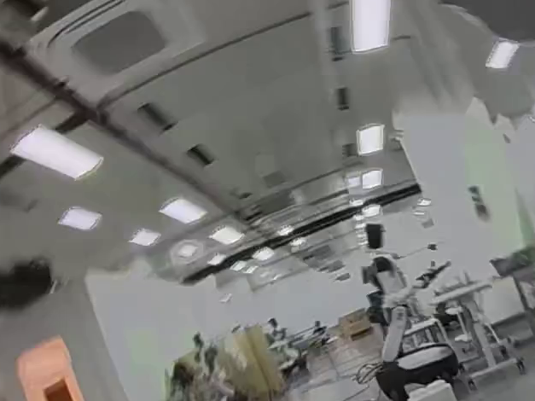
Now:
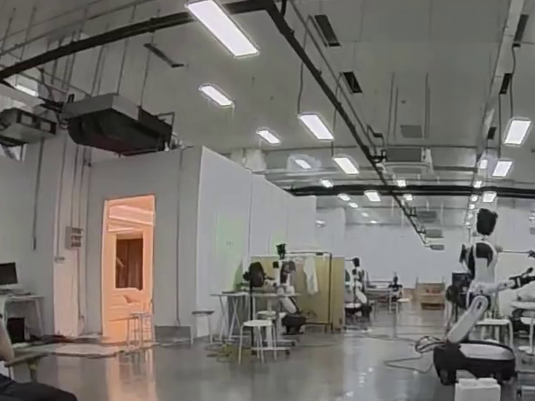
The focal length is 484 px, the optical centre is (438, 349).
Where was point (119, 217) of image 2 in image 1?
[36, 370]
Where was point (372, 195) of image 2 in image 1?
[263, 254]
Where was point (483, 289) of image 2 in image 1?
[397, 300]
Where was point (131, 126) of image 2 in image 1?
[12, 281]
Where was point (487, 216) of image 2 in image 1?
[374, 229]
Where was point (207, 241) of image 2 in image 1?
[126, 360]
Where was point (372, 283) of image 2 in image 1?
[297, 336]
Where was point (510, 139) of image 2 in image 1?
[367, 149]
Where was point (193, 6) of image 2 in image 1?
[20, 145]
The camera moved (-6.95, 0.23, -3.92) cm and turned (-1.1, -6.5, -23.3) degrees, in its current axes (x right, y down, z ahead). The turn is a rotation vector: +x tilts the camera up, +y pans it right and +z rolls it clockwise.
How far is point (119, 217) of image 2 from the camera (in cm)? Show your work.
In image 1: (36, 370)
Lens distortion: too large to triangulate
Estimated depth ≈ 618.3 cm
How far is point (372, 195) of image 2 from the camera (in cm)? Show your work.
In image 1: (263, 254)
Lens distortion: too large to triangulate
Estimated depth ≈ 720.4 cm
